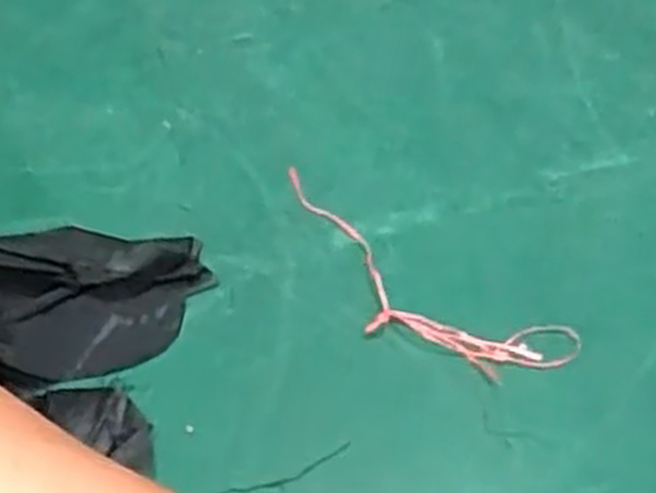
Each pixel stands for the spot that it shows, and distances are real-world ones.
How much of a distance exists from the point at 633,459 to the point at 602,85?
543 millimetres

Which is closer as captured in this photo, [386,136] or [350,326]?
[350,326]

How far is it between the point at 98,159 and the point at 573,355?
564mm

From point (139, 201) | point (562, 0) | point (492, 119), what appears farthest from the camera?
point (562, 0)

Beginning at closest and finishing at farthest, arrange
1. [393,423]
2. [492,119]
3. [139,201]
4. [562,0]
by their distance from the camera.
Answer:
[393,423] → [139,201] → [492,119] → [562,0]

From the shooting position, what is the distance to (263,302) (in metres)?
1.072

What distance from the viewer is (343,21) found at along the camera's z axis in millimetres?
1358

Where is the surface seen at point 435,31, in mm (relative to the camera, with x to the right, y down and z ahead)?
(138, -278, 1376)

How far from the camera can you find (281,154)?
1194 mm

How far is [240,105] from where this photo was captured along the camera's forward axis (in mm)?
1235

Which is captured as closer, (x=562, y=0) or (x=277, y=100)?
(x=277, y=100)

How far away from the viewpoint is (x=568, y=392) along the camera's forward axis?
105.4 centimetres

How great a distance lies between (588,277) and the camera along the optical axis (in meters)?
1.152

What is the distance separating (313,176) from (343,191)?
3.8cm

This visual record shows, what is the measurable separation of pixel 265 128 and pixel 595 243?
0.393m

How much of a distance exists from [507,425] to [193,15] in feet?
2.187

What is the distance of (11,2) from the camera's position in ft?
4.624

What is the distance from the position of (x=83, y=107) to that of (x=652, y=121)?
69.3cm

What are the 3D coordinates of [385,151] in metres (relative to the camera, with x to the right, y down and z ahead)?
(0.066, -0.110, 1.232)

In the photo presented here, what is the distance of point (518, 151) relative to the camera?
1260mm

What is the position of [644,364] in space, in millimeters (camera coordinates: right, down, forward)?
(319, 120, 1083)

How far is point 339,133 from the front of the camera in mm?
1227
